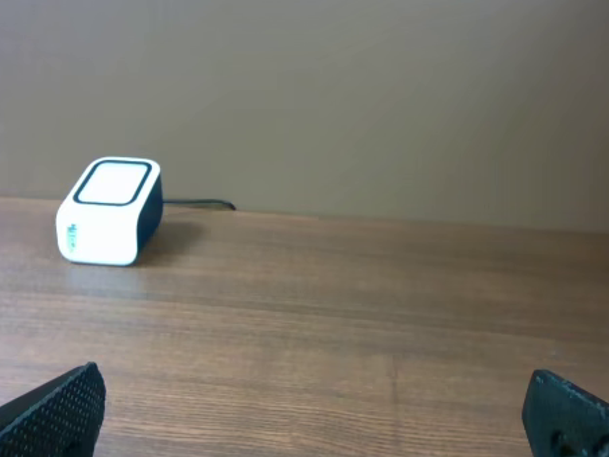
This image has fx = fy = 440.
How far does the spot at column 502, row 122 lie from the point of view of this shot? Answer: around 22.9 inches
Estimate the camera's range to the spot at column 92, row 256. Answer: around 19.1 inches
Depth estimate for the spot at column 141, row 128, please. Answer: around 24.0 inches
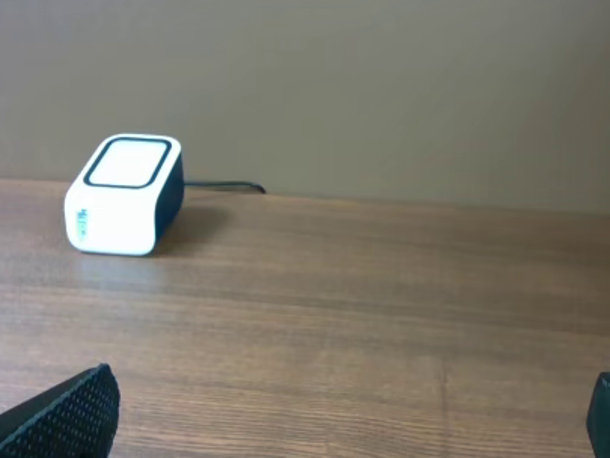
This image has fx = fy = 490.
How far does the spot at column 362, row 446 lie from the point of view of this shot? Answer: around 11.8 inches
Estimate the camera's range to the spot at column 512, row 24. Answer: around 20.7 inches
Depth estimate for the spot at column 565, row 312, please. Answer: around 16.6 inches
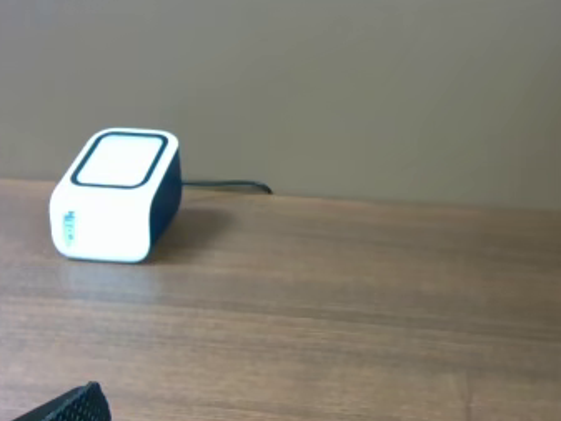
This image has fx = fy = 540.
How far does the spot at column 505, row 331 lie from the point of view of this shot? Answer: around 15.7 inches
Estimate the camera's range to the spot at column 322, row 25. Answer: around 22.5 inches
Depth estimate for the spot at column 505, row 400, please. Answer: around 13.2 inches
